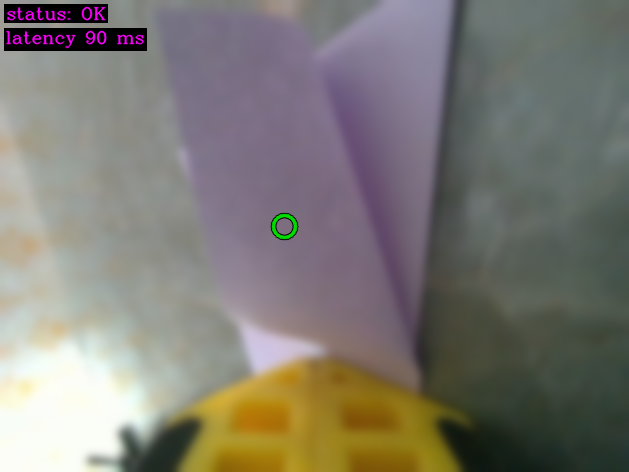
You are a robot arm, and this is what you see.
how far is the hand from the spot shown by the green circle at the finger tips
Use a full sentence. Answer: The spot shown by the green circle is located 1.9 inches from the end effector's fingertips.
